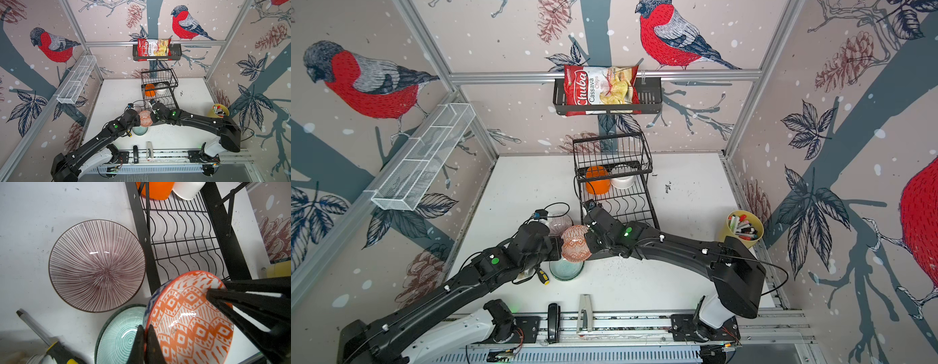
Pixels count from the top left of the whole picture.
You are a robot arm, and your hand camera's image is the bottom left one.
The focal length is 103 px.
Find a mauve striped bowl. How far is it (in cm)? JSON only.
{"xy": [97, 265], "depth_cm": 17.0}
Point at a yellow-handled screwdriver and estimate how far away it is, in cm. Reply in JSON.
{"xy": [63, 352], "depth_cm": 16.1}
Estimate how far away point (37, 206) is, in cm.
20.2
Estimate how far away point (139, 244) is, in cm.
14.7
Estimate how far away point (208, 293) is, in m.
0.13
